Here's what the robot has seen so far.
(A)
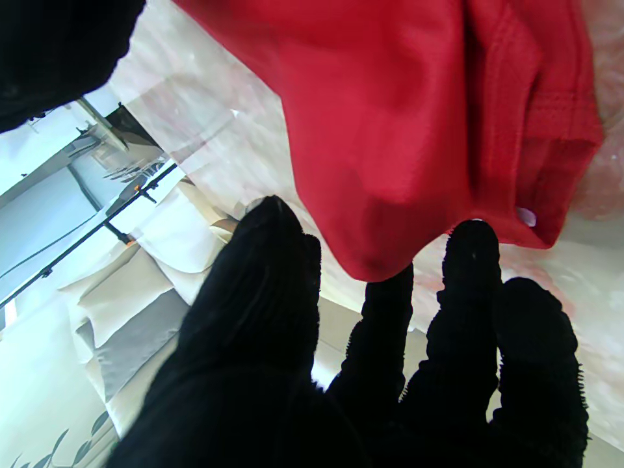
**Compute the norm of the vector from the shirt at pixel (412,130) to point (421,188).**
They're about 2.0 cm apart.

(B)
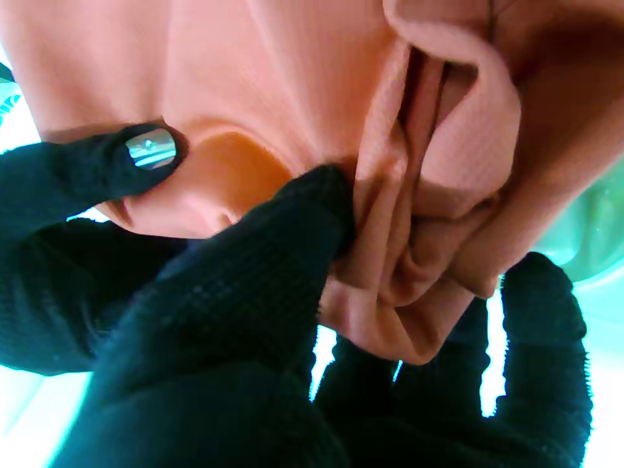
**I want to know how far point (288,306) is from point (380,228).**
Roughly 3.4 cm in a straight line.

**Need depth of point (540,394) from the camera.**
Point (540,394) sits about 9.6 cm away.

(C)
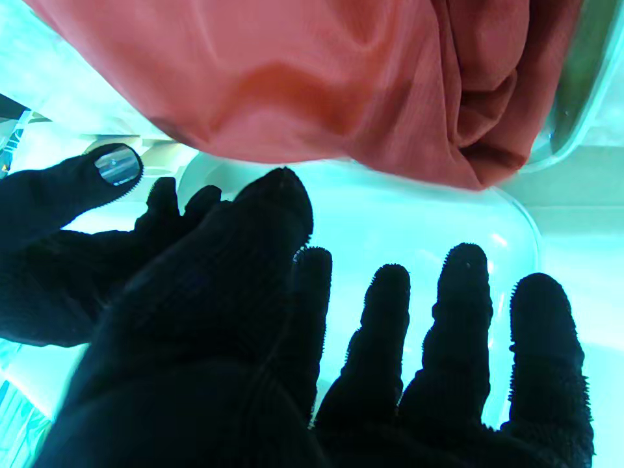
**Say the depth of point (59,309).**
16.2 cm from the camera.

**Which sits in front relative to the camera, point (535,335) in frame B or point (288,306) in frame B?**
Point (288,306) in frame B is closest.

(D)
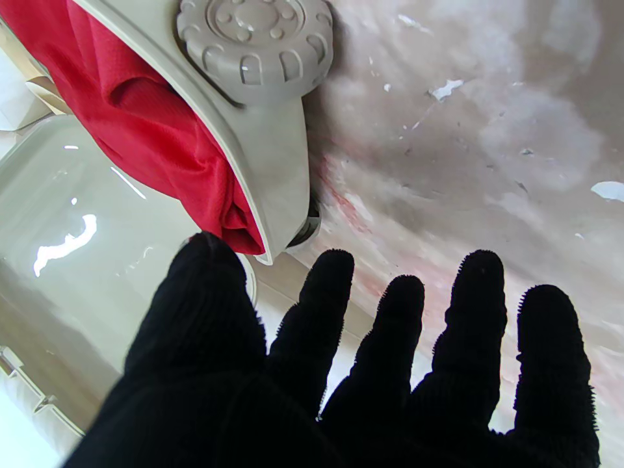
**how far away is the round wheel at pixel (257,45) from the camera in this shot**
Estimated at 12.8 cm.

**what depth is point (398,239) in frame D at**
23.5 cm.

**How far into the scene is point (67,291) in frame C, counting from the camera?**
It's roughly 16.3 cm from the lens.

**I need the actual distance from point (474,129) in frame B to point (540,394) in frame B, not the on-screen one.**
Around 7.7 cm.

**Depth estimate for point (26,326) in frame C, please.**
The depth is 15.9 cm.

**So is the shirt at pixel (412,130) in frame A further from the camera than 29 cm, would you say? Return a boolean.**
False

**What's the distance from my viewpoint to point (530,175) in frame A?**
Roughly 14.3 cm.

